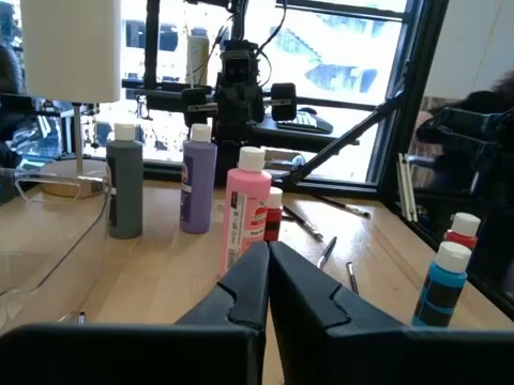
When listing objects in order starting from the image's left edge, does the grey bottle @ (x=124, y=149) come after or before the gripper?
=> before
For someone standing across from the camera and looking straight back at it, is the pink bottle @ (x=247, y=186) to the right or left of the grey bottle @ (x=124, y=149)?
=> left
